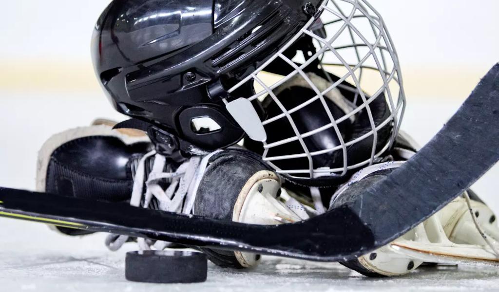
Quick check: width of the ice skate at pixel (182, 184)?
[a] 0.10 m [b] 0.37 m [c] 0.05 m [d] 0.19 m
[a]
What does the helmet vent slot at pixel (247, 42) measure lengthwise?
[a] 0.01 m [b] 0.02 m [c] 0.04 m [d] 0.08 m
[d]
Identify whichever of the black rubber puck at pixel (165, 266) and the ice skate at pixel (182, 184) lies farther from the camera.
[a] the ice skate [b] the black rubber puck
[a]
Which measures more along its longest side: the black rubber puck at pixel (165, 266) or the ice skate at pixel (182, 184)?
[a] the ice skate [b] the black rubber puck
[a]
